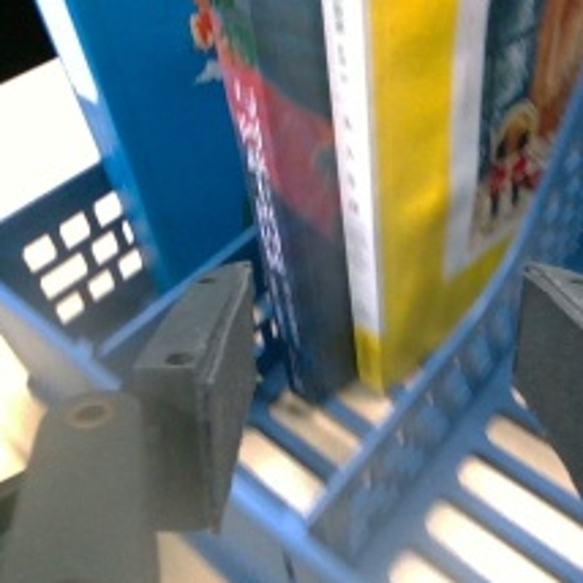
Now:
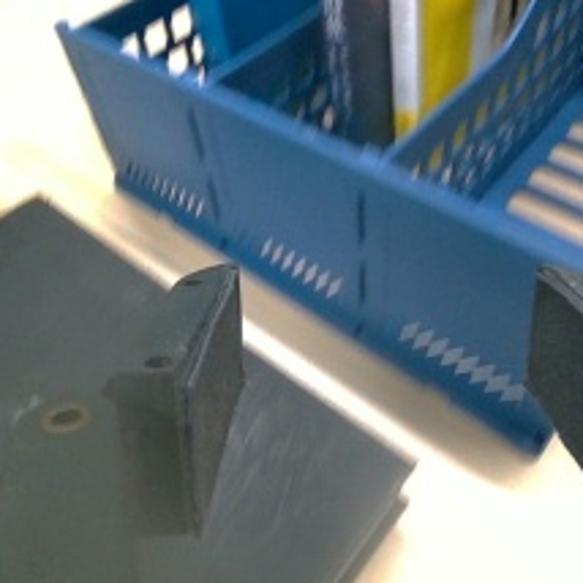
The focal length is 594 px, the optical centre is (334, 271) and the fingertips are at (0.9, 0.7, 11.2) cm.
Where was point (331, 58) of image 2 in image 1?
[273, 288]
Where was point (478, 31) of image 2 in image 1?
[452, 240]
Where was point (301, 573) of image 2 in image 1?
out of view
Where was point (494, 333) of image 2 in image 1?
out of view
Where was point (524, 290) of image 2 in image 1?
out of view
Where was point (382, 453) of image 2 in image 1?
out of view
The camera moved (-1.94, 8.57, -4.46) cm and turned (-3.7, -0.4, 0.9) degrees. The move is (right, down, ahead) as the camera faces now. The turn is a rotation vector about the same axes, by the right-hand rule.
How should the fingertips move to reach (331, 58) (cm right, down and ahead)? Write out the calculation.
In image 1: (273, 288)
Lens distortion: small
Without the rotation = (273, 288) rotated by (3.7, 0.4, -0.9) degrees = (277, 251)
Shift in y = 251 - 58 = 193 px
Pixels from centre = 251 - 271 = -20 px
Depth = (focal length * move down - pixels from centre * move ahead) / shift = (594 * 8.57 - (-20) * (-4.46)) / 193 = (5090.58 - 89.2) / 193 = 5001.38 / 193 = 25.9 cm
Right of the camera = (x - centre x) * depth / focal length = (331 - 334) * 25.9 / 594 = -0.1 cm
Down from the camera = (y - centre y) * depth / focal length = (58 - 271) * 25.9 / 594 = -9.3 cm
From the fingertips = (right, down, depth) - fingertips = (-0.1, -9.3, 25.9) - (0.9, 0.7, 11.2) = (-1.0, -10.0, 14.7) cm
If I closed now, would that point be between the fingertips? no
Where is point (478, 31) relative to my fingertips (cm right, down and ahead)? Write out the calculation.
In image 1: (452, 240)
Lens distortion: small
Without the rotation = (452, 240) rotated by (3.7, 0.4, -0.9) degrees = (456, 199)
Shift in y = 199 - 31 = 168 px
Pixels from centre = 199 - 271 = -72 px
Depth = (focal length * move down - pixels from centre * move ahead) / shift = (594 * 8.57 - (-72) * (-4.46)) / 168 = (5090.58 - 321.12) / 168 = 4769.46 / 168 = 28.4 cm
Right of the camera = (x - centre x) * depth / focal length = (478 - 334) * 28.4 / 594 = 6.9 cm
Down from the camera = (y - centre y) * depth / focal length = (31 - 271) * 28.4 / 594 = -11.5 cm
From the fingertips = (right, down, depth) - fingertips = (6.9, -11.5, 28.4) - (0.9, 0.7, 11.2) = (6.0, -12.2, 17.2) cm
If I closed now, would that point be between the fingertips? no
